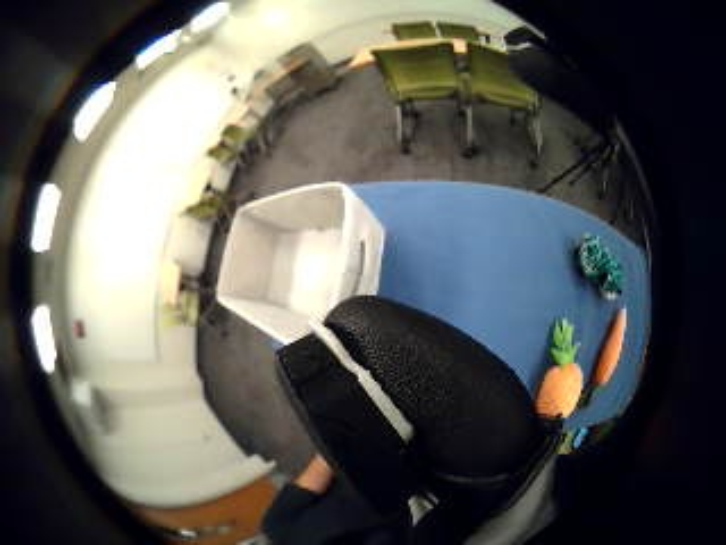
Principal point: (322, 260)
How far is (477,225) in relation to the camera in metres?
0.26

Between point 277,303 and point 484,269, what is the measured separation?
43.7 cm

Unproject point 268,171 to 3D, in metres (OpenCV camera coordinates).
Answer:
(-0.719, -1.201, 2.149)

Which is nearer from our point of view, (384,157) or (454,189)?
(454,189)

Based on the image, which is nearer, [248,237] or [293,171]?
[248,237]

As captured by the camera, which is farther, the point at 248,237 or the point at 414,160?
the point at 414,160

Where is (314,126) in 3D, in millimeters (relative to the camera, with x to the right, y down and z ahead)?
(-106, -1729, 1904)

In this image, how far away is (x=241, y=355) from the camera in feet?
5.41

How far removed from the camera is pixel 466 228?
0.877ft

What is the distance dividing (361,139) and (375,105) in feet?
1.86

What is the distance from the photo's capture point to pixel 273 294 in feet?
1.40

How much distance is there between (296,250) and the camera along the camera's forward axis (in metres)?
0.41

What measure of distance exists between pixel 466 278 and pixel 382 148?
1.43 metres

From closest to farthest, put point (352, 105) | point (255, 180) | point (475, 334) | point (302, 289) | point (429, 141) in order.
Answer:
1. point (475, 334)
2. point (302, 289)
3. point (429, 141)
4. point (352, 105)
5. point (255, 180)

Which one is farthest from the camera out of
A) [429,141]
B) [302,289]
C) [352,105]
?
[352,105]

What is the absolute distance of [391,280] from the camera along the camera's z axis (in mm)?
332

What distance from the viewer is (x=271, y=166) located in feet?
7.05

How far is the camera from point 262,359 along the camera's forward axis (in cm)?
147.3

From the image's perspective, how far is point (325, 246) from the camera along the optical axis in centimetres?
36.8

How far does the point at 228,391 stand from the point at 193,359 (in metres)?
1.02

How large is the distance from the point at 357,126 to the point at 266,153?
4.716 ft

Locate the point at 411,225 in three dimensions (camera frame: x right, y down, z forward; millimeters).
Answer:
(180, -71, 330)

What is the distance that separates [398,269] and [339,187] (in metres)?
0.20
